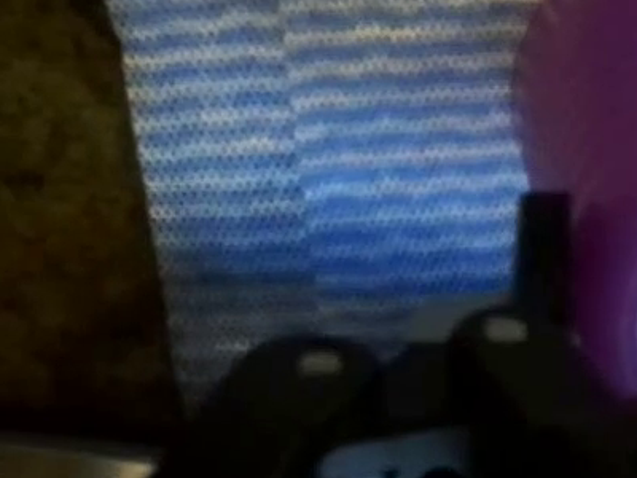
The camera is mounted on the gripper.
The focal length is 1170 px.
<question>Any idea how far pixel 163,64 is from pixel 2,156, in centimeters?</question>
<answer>about 5 cm</answer>
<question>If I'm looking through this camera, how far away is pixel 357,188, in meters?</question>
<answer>about 0.23 m</answer>
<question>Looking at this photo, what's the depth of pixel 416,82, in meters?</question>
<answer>about 0.21 m</answer>
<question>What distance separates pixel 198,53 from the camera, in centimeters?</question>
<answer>about 22 cm</answer>
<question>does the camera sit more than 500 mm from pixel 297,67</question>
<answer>no</answer>
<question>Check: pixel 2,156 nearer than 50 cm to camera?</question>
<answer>yes</answer>
